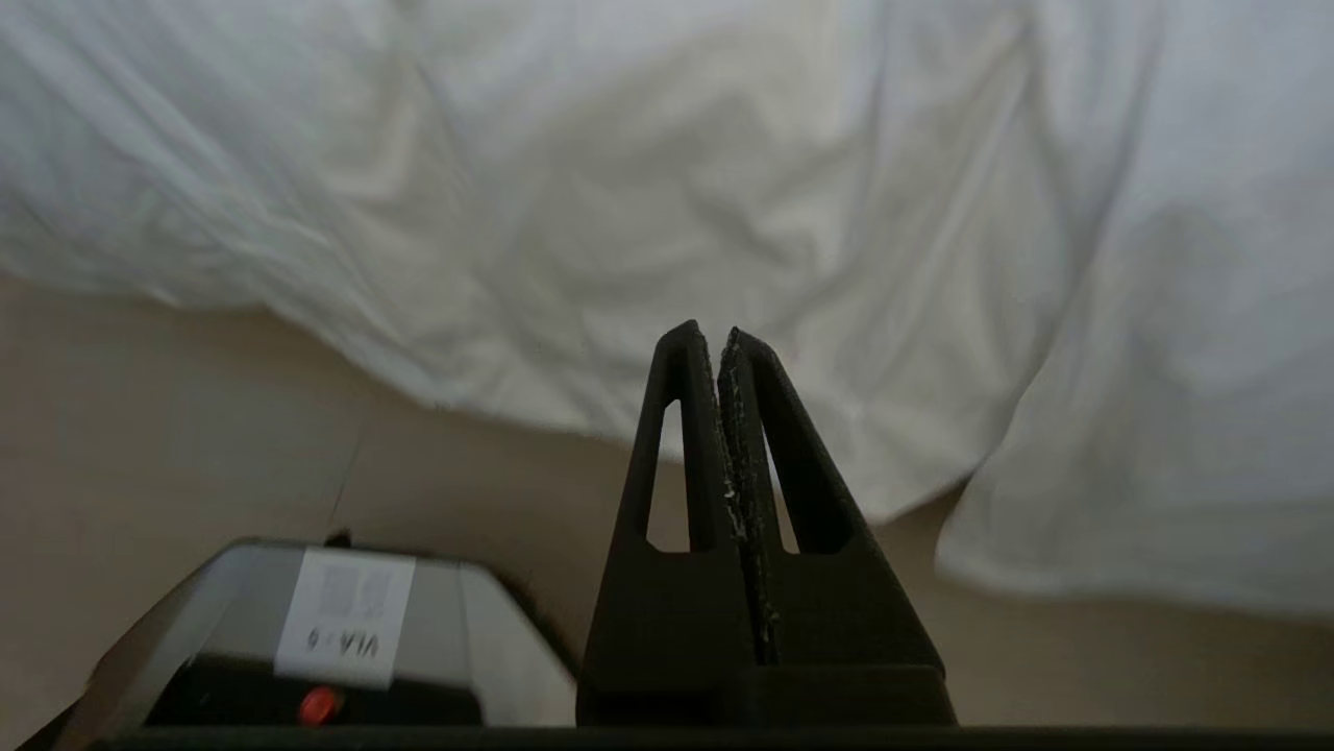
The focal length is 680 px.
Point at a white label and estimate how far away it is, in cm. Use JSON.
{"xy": [354, 585], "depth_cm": 54.9}
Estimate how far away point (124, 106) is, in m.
0.45
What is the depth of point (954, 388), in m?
0.44
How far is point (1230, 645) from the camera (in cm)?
70.3
